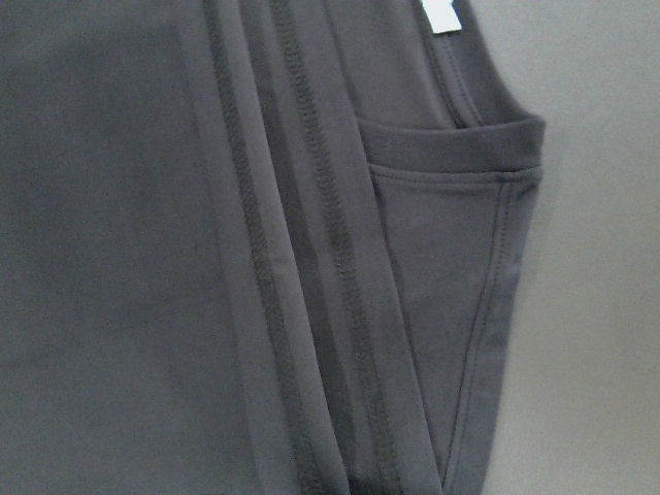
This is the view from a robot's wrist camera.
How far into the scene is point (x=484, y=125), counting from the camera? 19.0 centimetres
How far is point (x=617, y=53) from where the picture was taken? 18.9 centimetres
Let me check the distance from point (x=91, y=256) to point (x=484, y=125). 16.8 centimetres
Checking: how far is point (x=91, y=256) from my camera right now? 19.7 centimetres
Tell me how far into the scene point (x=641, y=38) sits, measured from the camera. 18.8 centimetres
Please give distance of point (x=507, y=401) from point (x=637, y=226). 8.6 centimetres
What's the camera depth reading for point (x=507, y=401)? 18.9 centimetres
